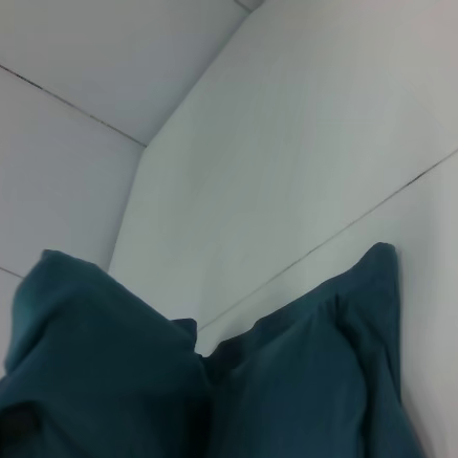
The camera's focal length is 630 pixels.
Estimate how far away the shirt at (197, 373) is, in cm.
41.3
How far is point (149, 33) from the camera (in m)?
1.092
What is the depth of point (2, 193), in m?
1.098
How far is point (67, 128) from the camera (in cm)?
121.3
